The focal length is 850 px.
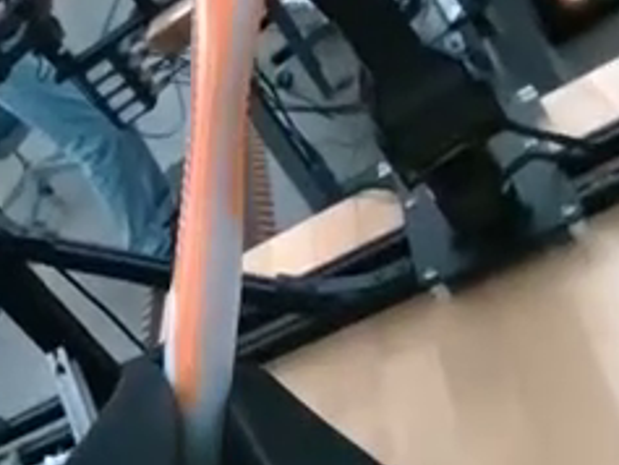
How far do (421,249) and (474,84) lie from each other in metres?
0.147

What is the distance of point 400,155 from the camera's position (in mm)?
636

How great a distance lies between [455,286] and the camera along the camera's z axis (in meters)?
0.690

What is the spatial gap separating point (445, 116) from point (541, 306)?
0.488 ft

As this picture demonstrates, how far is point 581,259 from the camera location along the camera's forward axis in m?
0.649

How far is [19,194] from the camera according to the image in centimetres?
393.2

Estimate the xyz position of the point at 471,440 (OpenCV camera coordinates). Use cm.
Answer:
(10.0, 13.4, 57.6)

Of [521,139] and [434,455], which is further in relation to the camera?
[521,139]

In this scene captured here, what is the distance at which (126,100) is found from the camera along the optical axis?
2.058m

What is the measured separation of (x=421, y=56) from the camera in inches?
24.09

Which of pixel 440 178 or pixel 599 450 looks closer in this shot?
pixel 599 450

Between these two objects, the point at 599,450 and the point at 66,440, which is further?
the point at 66,440

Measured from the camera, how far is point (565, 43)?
8.359 feet

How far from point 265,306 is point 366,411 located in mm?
127

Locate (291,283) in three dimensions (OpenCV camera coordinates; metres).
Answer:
(-0.018, 0.042, 0.717)

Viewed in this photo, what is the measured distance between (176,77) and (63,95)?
11.62 inches

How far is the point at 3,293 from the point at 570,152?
46.9 cm

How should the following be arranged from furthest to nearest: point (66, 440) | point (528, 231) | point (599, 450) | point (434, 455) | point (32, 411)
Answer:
point (32, 411) → point (66, 440) → point (528, 231) → point (434, 455) → point (599, 450)

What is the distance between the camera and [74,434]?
2.368 feet

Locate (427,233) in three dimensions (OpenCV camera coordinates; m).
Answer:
(0.090, 0.002, 0.724)

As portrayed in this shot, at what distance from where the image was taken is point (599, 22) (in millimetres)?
2534

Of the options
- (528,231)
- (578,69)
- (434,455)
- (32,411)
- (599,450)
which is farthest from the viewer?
(578,69)

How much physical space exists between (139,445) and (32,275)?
25.84 inches
